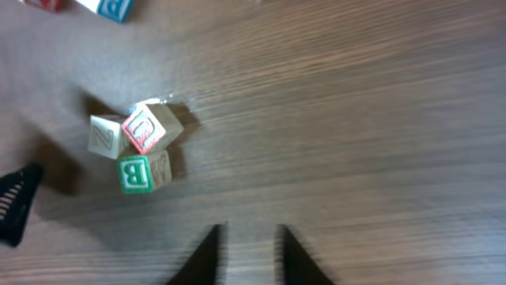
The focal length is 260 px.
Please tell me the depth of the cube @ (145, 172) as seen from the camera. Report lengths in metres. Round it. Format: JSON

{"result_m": 0.20}

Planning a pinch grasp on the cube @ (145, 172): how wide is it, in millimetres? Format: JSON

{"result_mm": 40}

